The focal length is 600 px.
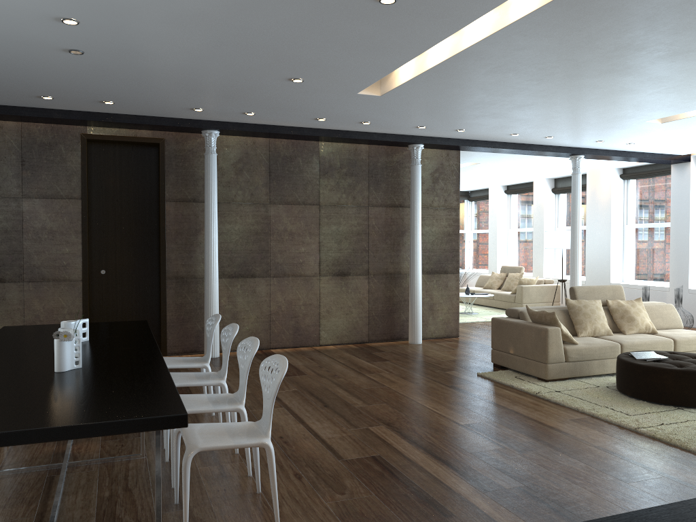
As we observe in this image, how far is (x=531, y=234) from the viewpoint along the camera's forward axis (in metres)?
15.1

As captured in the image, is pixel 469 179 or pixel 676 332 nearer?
pixel 676 332

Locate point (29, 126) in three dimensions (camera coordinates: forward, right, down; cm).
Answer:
(718, -379, -160)

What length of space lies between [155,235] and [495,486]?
577cm

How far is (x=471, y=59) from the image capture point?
5033 mm

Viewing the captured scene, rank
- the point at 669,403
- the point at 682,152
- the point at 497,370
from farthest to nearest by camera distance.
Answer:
the point at 682,152 → the point at 497,370 → the point at 669,403

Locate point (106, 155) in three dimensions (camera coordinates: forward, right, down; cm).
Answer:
(771, -309, -135)

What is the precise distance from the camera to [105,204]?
772 cm

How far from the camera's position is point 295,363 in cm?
732

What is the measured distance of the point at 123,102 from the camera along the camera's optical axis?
6557 mm

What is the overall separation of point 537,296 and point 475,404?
25.6 ft

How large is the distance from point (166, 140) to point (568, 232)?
791 centimetres

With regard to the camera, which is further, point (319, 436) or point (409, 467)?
point (319, 436)

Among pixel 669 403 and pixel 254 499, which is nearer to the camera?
pixel 254 499

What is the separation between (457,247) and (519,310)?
249cm

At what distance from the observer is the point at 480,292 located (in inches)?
550

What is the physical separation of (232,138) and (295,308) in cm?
247

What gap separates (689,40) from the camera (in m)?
4.56

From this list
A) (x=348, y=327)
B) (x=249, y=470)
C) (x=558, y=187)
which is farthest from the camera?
(x=558, y=187)

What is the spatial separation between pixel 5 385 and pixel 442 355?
18.6ft

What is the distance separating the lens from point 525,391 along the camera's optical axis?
19.5 feet

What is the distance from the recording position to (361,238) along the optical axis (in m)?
8.76

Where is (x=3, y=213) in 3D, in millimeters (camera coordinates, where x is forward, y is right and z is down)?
(7096, -4061, -556)
